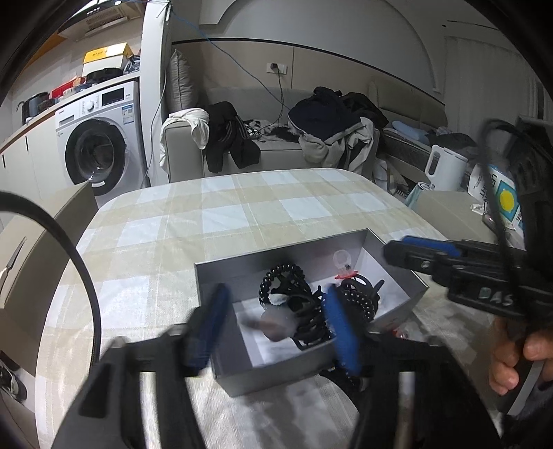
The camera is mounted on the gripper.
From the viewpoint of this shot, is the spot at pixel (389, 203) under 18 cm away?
no

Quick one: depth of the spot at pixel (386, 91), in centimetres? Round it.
166 cm

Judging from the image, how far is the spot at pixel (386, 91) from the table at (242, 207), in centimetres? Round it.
234 cm

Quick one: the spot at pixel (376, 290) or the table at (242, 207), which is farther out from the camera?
the table at (242, 207)

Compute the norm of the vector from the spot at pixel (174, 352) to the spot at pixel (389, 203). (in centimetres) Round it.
48 cm

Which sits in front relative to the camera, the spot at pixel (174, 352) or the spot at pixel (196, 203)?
the spot at pixel (174, 352)

